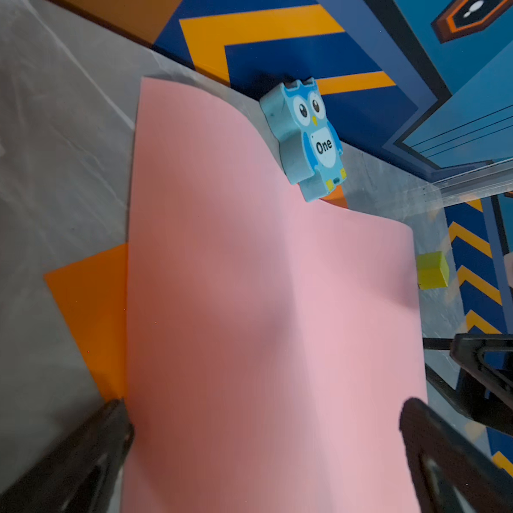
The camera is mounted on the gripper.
Query: Advancing 17 cm: do the gripper fingertips pass the small yellow cube @ <433, 268>? (yes/no)
Result: no
Query: Please indicate whether the robot's gripper is to the left or right of the small yellow cube @ <433, 268> in the image.
Result: left
